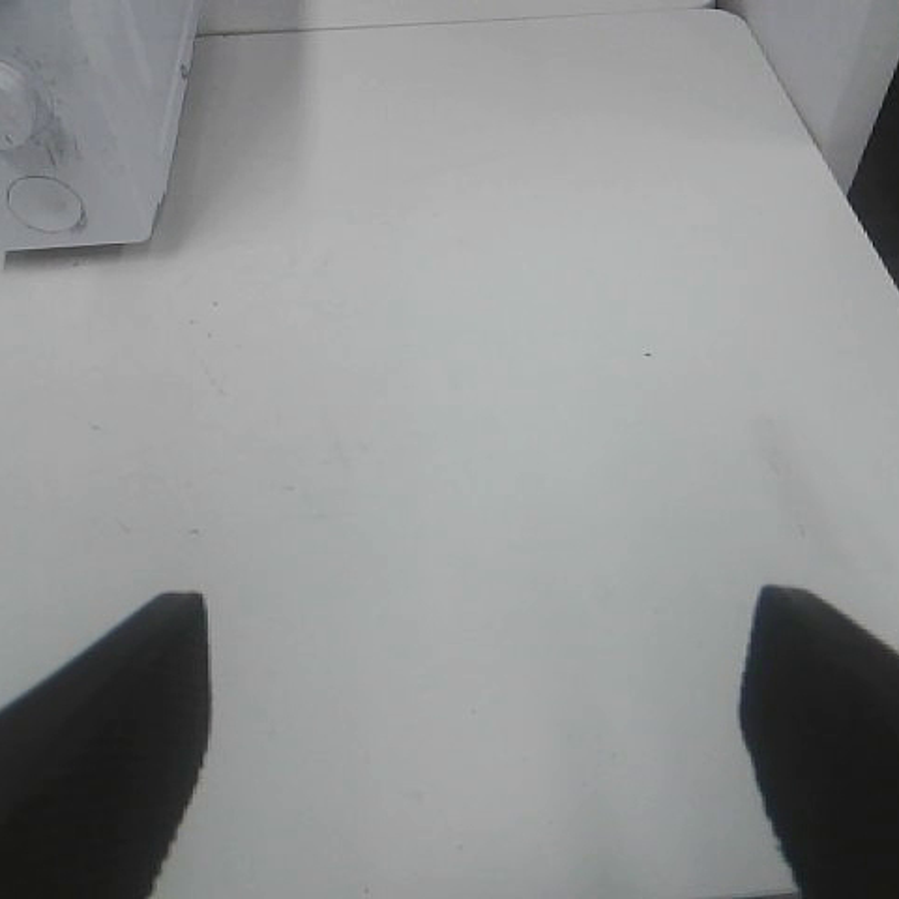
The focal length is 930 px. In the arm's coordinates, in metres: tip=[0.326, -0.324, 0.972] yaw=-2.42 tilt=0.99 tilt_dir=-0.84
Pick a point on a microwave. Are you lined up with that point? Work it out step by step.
Microwave: pixel (30, 96)
Spot straight below the gripper: below the image
Gap right in the image ≈ -0.198 m
Gap up in the image ≈ 0.322 m
Image right, in the arm's axes = (cos(yaw), sin(yaw)) = (cos(-2.42), sin(-2.42)) = (-0.751, -0.661)
Image up, in the arm's axes = (-sin(yaw), cos(yaw)) = (0.661, -0.751)
Move = gap right × image right + gap up × image up = -0.198 × (-0.751, -0.661) + 0.322 × (0.661, -0.751) = (0.362, -0.111) m
New position = tip + move = (0.326, -0.324) + (0.362, -0.111) = (0.688, -0.435) m
Length of the move = √(0.362² + (-0.111)²) = 0.379 m
Lined up (within 0.02 m)? 0.379 ≥ 0.02, so no
